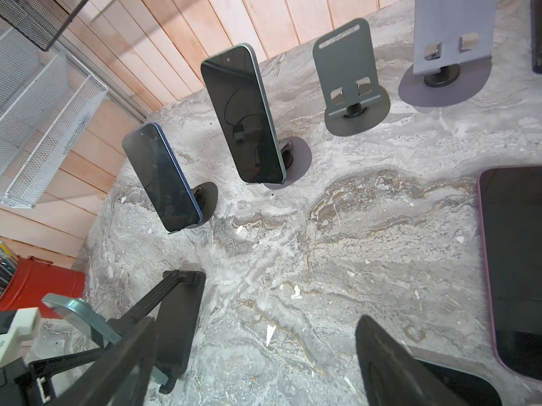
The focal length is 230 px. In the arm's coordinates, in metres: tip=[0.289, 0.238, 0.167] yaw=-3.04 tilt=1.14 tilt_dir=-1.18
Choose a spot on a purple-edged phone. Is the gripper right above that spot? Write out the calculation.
Purple-edged phone: at (520, 265)
Where the gripper would land: (348, 348)
Error right in the image ~ 0.135 m
Error up in the image ~ 0.048 m
Image right, in the arm's axes = (cos(yaw), sin(yaw)) = (cos(-3.04), sin(-3.04)) = (-0.995, -0.101)
Image up, in the arm's axes = (-sin(yaw), cos(yaw)) = (0.101, -0.995)
Move = error right * image right + error up * image up = 0.135 * (-0.995, -0.101) + 0.048 * (0.101, -0.995) = (-0.129, -0.061) m
New position = tip + move = (0.289, 0.238) + (-0.129, -0.061) = (0.160, 0.177) m
Distance to move = sqrt((-0.129)**2 + (-0.061)**2) = 0.143 m
Lined up (within 0.02 m)? 0.143 >= 0.02, so no
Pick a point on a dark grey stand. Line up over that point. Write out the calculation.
Dark grey stand: at (357, 102)
Where the gripper would land: (348, 348)
Error right in the image ~ 0.070 m
Error up in the image ~ 0.231 m
Image right, in the arm's axes = (cos(yaw), sin(yaw)) = (cos(-3.04), sin(-3.04)) = (-0.995, -0.101)
Image up, in the arm's axes = (-sin(yaw), cos(yaw)) = (0.101, -0.995)
Move = error right * image right + error up * image up = 0.070 * (-0.995, -0.101) + 0.231 * (0.101, -0.995) = (-0.046, -0.237) m
New position = tip + move = (0.289, 0.238) + (-0.046, -0.237) = (0.243, 0.001) m
Distance to move = sqrt((-0.046)**2 + (-0.237)**2) = 0.241 m
Lined up already (within 0.02 m)? 0.241 >= 0.02, so no
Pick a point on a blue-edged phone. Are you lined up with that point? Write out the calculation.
Blue-edged phone: at (145, 145)
Where the gripper would land: (348, 348)
Error right in the image ~ -0.199 m
Error up in the image ~ 0.225 m
Image right, in the arm's axes = (cos(yaw), sin(yaw)) = (cos(-3.04), sin(-3.04)) = (-0.995, -0.101)
Image up, in the arm's axes = (-sin(yaw), cos(yaw)) = (0.101, -0.995)
Move = error right * image right + error up * image up = -0.199 * (-0.995, -0.101) + 0.225 * (0.101, -0.995) = (0.221, -0.204) m
New position = tip + move = (0.289, 0.238) + (0.221, -0.204) = (0.510, 0.034) m
Distance to move = sqrt(0.221**2 + (-0.204)**2) = 0.301 m
Lined up (within 0.02 m)? 0.301 >= 0.02, so no
